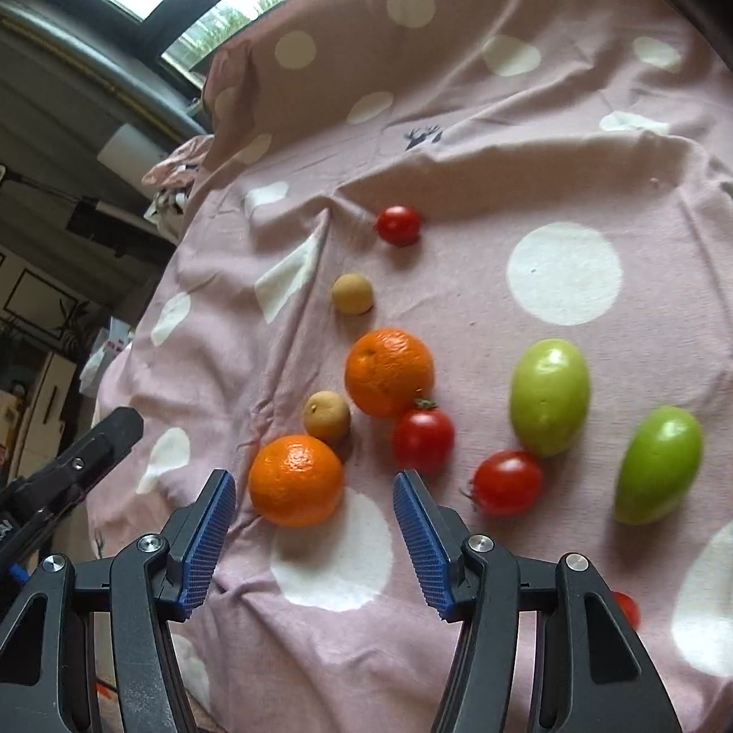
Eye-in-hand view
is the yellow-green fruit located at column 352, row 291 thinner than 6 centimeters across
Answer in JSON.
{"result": true}
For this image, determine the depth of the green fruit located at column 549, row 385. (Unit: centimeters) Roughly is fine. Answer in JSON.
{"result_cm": 10}
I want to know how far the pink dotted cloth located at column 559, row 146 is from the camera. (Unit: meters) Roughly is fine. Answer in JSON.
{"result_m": 0.13}
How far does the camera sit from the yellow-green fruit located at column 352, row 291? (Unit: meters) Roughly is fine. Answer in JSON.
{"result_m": 0.20}
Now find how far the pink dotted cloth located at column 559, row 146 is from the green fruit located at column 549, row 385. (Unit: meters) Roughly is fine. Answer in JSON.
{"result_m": 0.16}
